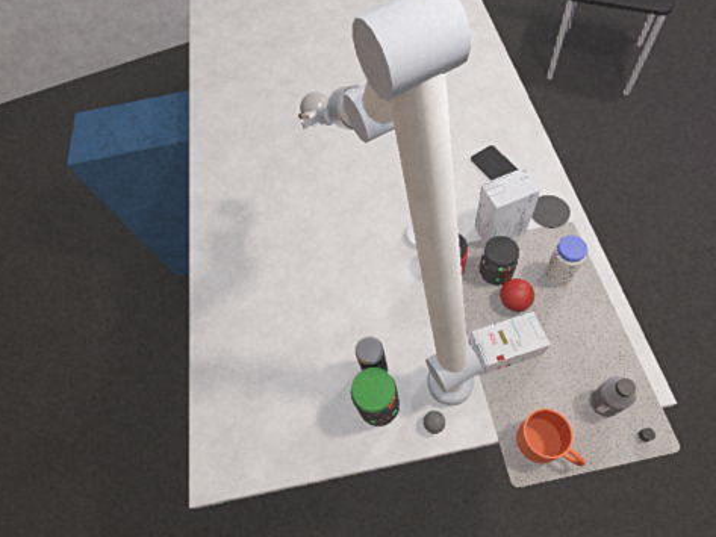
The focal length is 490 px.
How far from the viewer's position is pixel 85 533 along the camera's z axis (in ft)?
5.721

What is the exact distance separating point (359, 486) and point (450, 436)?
90.2 cm

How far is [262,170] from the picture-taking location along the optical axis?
128.7 cm

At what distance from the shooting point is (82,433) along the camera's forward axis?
190.9 cm

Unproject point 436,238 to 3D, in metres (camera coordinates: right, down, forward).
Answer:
(0.091, -0.035, 0.556)

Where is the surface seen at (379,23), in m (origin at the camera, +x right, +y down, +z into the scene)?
(0.016, -0.186, 0.366)

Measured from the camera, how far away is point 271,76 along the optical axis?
57.14 inches

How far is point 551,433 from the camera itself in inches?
35.51

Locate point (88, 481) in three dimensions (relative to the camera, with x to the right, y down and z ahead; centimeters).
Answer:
(-97.0, 77.0, 182.3)

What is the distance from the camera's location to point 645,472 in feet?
5.271

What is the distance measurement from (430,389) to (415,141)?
609 mm

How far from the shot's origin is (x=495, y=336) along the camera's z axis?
94.0cm

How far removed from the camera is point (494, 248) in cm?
99.0

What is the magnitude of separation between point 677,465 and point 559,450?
105.2 centimetres

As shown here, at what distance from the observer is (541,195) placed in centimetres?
114.3

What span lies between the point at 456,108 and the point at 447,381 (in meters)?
0.800

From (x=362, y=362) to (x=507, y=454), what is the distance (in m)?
0.321
